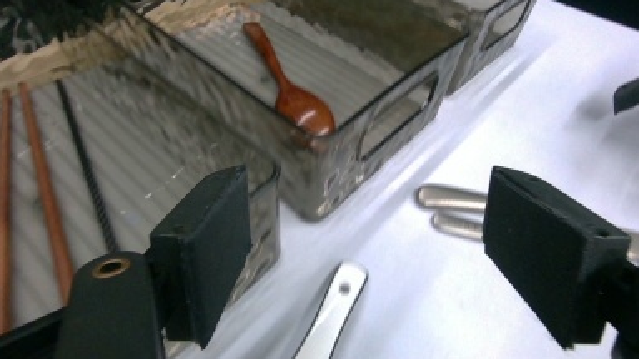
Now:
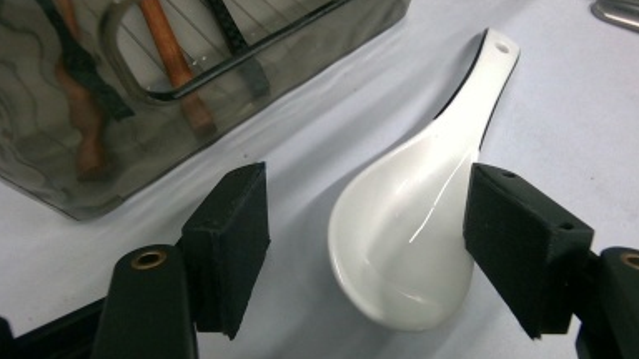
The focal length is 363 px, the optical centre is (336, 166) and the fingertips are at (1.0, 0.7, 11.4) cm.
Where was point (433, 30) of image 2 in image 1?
[302, 267]
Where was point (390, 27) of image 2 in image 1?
[266, 272]
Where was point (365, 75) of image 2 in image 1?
[243, 324]
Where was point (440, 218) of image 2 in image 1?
out of view
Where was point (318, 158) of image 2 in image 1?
out of view
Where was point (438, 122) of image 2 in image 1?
out of view
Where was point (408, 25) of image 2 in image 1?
[282, 266]
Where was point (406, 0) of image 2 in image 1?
[277, 243]
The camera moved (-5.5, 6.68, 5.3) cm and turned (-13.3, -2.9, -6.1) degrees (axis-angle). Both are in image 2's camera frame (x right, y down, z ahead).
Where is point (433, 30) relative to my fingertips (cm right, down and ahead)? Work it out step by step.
Match in image 1: (302, 267)
Lens distortion: small
Corrected for the turn = (302, 267) rotated by (13.3, 2.9, 6.1) degrees = (316, 177)
Parallax in y = 177 - 30 = 147 px
Pixels from centre = 177 - 166 = 11 px
Depth = (focal length × move down - pixels from centre × move ahead) / parallax = (363 × 6.68 - 11 × 5.3) / 147 = (2424.84 - 58.3) / 147 = 2366.54 / 147 = 16.1 cm
Right of the camera = (x - centre x) × depth / focal length = (433 - 336) × 16.1 / 363 = 4.3 cm
Down from the camera = (y - centre y) × depth / focal length = (30 - 166) × 16.1 / 363 = -6.0 cm
Offset = (right, down, depth) - fingertips = (4.3, -6.0, 16.1) - (1.0, 0.7, 11.4) = (3.3, -6.7, 4.7) cm
Between the fingers? no
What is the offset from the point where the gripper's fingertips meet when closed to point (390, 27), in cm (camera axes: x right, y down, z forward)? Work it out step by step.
Match in image 1: (266, 272)
Lens distortion: small
Corrected for the turn = (266, 272) rotated by (13.3, 2.9, 6.1) degrees = (281, 178)
Parallax in y = 178 - 27 = 151 px
Pixels from centre = 178 - 166 = 12 px
Depth = (focal length × move down - pixels from centre × move ahead) / parallax = (363 × 6.68 - 12 × 5.3) / 151 = (2424.84 - 63.6) / 151 = 2361.24 / 151 = 15.6 cm
Right of the camera = (x - centre x) × depth / focal length = (390 - 336) × 15.6 / 363 = 2.3 cm
Down from the camera = (y - centre y) × depth / focal length = (27 - 166) × 15.6 / 363 = -6.0 cm
Offset = (right, down, depth) - fingertips = (2.3, -6.0, 15.6) - (1.0, 0.7, 11.4) = (1.3, -6.7, 4.2) cm
Between the fingers? no
